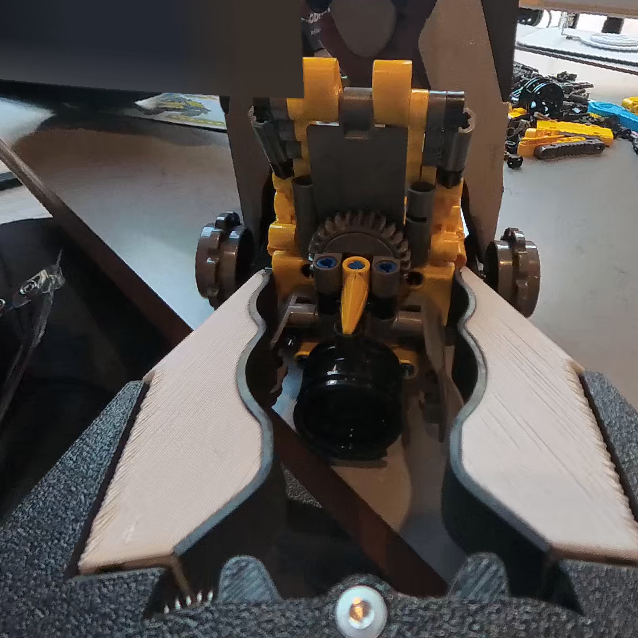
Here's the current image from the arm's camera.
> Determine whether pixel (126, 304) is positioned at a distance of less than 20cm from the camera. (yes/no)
no
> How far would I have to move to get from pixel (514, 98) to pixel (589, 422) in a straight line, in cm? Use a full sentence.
The distance separating pixel (514, 98) and pixel (589, 422) is roughly 40.8cm.
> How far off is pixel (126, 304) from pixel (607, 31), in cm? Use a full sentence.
The estimated distance from pixel (126, 304) to pixel (607, 31) is 74.2cm.
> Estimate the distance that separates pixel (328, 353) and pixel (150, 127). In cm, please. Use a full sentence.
The segment joining pixel (328, 353) and pixel (150, 127) has a length of 31.8cm.
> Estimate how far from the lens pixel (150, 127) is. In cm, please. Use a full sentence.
Relative to the camera, pixel (150, 127) sits at a depth of 36.7cm.
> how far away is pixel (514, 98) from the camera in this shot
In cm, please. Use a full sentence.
Relative to the camera, pixel (514, 98) sits at a depth of 39.7cm.
